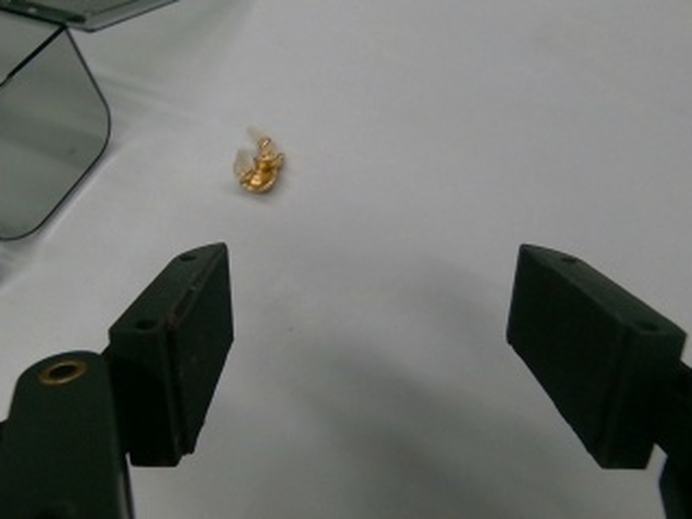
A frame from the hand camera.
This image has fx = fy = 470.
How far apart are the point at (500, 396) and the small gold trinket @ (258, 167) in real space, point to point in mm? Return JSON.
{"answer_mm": 106}
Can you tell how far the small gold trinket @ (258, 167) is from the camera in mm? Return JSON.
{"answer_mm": 162}
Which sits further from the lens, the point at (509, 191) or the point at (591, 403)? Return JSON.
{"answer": "point at (509, 191)"}
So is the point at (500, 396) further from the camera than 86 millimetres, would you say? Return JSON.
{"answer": true}
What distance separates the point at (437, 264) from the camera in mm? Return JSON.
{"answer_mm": 149}
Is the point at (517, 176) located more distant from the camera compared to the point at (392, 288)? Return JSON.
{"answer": true}
